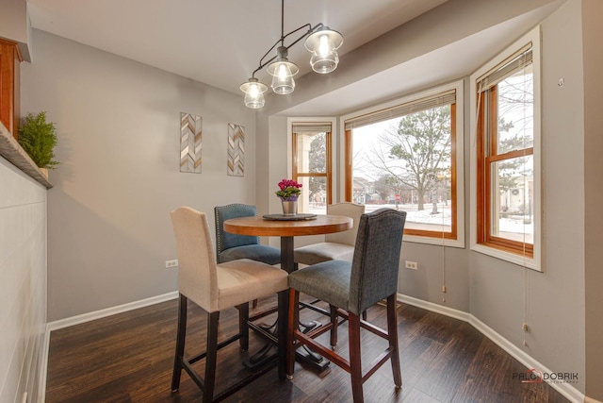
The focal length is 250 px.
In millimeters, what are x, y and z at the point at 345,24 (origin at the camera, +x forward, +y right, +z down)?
(2172, 373, -1509)

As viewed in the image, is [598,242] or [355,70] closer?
[598,242]

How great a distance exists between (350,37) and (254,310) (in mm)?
2782

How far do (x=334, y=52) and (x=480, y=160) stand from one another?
163cm

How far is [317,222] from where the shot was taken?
5.40 feet

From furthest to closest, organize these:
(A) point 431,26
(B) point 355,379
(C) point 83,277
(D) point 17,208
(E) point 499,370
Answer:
(C) point 83,277, (A) point 431,26, (E) point 499,370, (B) point 355,379, (D) point 17,208

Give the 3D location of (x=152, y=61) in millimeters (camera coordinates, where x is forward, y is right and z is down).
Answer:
(2691, -1577, -1472)

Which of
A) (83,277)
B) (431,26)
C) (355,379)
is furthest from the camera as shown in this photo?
(83,277)

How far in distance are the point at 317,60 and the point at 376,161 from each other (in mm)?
1761

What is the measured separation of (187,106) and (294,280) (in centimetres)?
257

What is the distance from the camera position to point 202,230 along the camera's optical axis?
4.06 ft

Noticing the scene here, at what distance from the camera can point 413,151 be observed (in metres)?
2.81

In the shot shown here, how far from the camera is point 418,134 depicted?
277 cm

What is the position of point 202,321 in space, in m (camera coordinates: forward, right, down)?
(2.36, -0.92, 1.11)

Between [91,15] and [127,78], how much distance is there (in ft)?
2.11

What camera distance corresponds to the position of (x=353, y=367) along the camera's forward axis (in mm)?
1282

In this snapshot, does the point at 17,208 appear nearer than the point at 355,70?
Yes

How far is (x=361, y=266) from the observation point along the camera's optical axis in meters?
1.26

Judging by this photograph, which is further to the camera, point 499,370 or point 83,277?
point 83,277

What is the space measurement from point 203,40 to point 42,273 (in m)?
2.32

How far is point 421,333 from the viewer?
7.04ft

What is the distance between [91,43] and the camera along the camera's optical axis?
239 cm

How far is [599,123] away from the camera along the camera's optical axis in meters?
1.35
